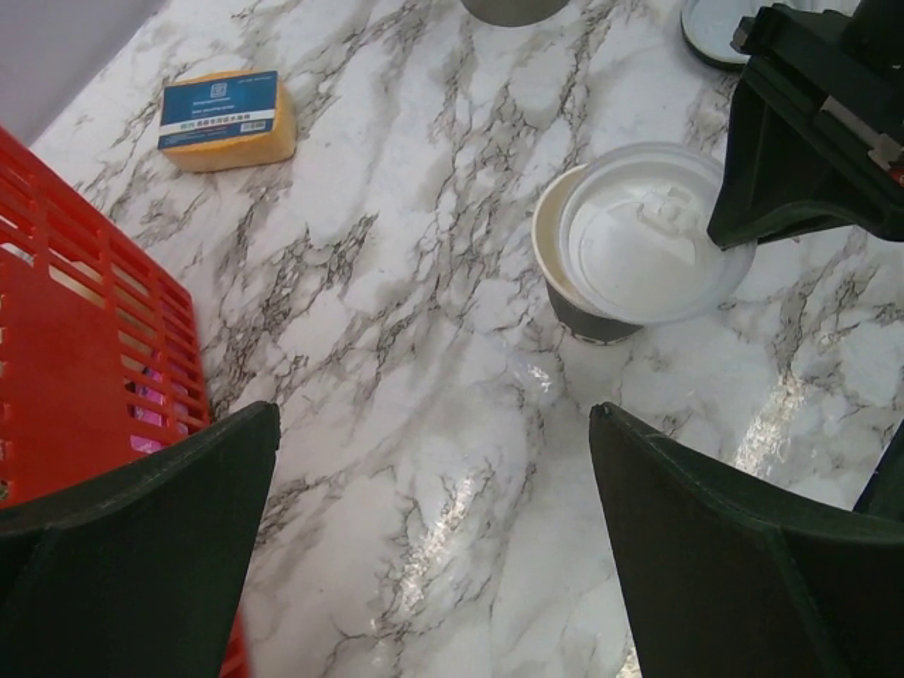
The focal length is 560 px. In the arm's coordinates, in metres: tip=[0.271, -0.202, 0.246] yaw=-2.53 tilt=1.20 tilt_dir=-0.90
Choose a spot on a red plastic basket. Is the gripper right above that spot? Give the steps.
Red plastic basket: pixel (102, 380)
Where the gripper would land: (501, 482)
Offset right in the image ≈ -0.193 m
Offset up in the image ≈ 0.043 m
Image right, in the arm's axes = (cos(yaw), sin(yaw)) = (cos(-2.53), sin(-2.53)) = (-0.819, -0.574)
Image up, in the arm's axes = (-sin(yaw), cos(yaw)) = (0.574, -0.819)
Move = offset right × image right + offset up × image up = -0.193 × (-0.819, -0.574) + 0.043 × (0.574, -0.819) = (0.183, 0.076) m
New position = tip + move = (0.271, -0.202) + (0.183, 0.076) = (0.454, -0.126) m
Length of the move = √(0.183² + 0.076²) = 0.198 m
Lined up (within 0.02 m)? 0.198 ≥ 0.02, so no
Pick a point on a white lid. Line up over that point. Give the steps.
White lid: pixel (639, 253)
Where the gripper would land: (501, 482)
Offset right in the image ≈ 0.080 m
Offset up in the image ≈ 0.099 m
Image right, in the arm's axes = (cos(yaw), sin(yaw)) = (cos(-2.53), sin(-2.53)) = (-0.819, -0.574)
Image up, in the arm's axes = (-sin(yaw), cos(yaw)) = (0.574, -0.819)
Move = offset right × image right + offset up × image up = 0.080 × (-0.819, -0.574) + 0.099 × (0.574, -0.819) = (-0.009, -0.127) m
New position = tip + move = (0.271, -0.202) + (-0.009, -0.127) = (0.262, -0.329) m
Length of the move = √((-0.009)² + (-0.127)²) = 0.127 m
Lined up before moving (within 0.02 m)? 0.127 ≥ 0.02, so no
